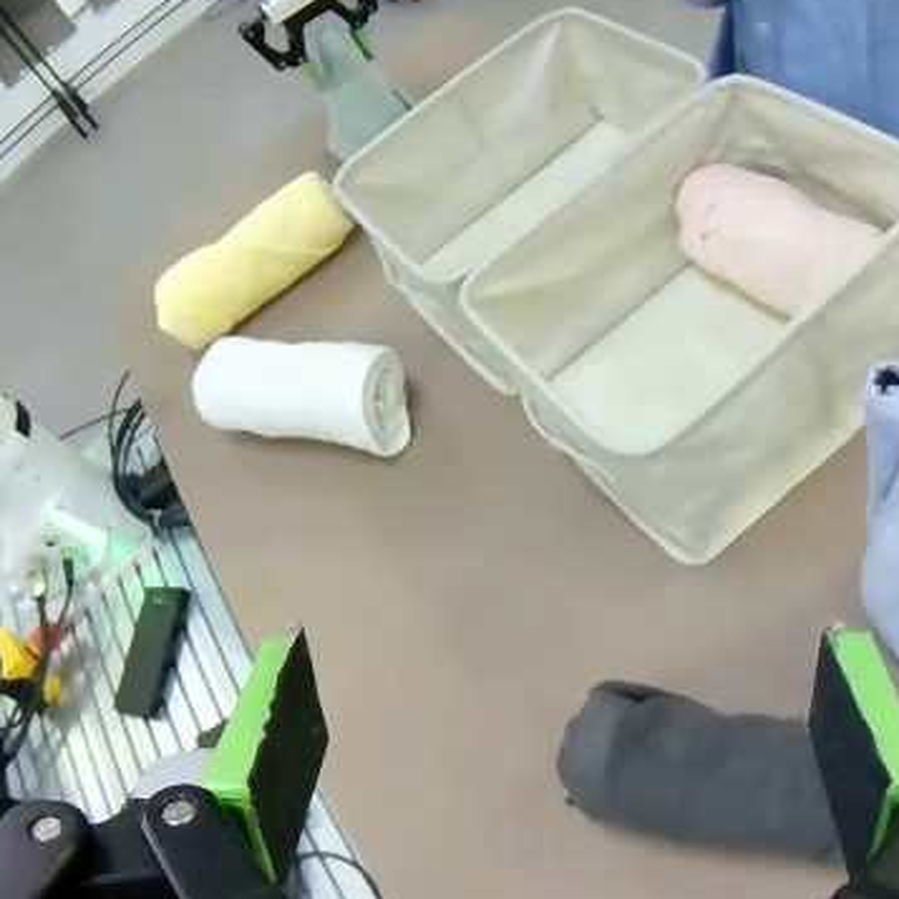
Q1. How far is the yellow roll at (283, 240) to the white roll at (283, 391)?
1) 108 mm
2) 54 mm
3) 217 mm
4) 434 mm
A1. 3) 217 mm

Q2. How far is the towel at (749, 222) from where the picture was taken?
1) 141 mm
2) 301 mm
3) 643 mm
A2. 3) 643 mm

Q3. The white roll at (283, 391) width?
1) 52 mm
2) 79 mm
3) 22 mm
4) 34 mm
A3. 2) 79 mm

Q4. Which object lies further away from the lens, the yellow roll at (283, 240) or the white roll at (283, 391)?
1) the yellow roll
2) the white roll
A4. 1) the yellow roll

